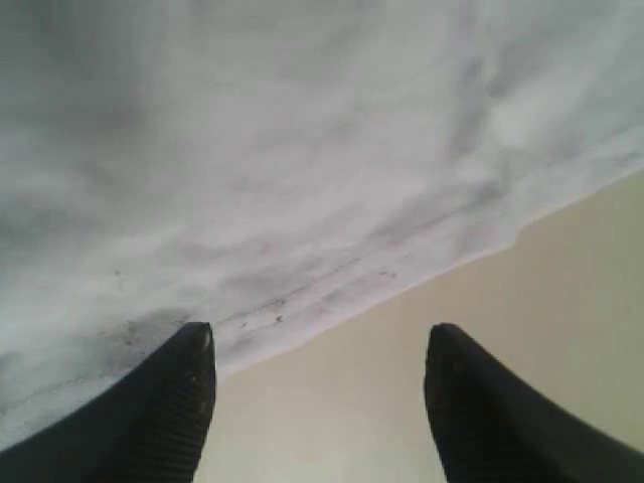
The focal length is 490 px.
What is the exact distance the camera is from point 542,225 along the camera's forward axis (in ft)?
0.660

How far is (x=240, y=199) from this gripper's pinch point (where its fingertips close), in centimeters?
5.9

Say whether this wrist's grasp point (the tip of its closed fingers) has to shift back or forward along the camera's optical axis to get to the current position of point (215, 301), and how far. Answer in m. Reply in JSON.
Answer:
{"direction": "forward", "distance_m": 0.046}

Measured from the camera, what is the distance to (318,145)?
0.523ft

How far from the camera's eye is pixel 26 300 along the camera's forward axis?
146 mm

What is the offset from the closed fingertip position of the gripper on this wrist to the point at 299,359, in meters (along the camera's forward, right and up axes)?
(0.064, -0.007, -0.019)

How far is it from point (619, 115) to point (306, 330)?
146 millimetres

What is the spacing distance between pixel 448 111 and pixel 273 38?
6.5cm

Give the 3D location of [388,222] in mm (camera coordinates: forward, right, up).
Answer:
(178, 24, 0)

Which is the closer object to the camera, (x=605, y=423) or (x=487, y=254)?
(x=487, y=254)

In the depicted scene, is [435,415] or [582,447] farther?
[435,415]

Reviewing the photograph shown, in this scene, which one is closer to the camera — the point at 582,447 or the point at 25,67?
the point at 582,447

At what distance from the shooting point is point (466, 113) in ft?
0.566

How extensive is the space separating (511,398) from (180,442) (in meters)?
0.060

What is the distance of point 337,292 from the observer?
180mm

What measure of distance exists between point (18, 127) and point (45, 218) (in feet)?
0.084

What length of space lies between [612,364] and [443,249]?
0.416ft

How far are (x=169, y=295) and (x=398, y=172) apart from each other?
0.285 ft

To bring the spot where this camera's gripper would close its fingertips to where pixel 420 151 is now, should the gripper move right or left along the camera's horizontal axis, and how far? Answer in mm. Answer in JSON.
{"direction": "right", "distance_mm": 35}

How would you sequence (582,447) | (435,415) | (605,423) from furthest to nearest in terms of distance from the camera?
(605,423) > (435,415) > (582,447)

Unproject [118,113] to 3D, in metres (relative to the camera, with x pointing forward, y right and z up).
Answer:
(0.137, -0.056, 0.030)

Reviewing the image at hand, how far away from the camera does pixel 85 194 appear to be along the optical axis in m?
0.141

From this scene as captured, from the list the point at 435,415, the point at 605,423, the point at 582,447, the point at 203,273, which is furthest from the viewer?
the point at 605,423

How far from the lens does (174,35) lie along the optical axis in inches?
5.33

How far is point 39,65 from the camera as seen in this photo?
5.03 inches

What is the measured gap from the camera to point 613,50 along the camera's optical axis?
0.602 feet

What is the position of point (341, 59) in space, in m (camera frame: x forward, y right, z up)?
(0.152, 0.006, 0.050)
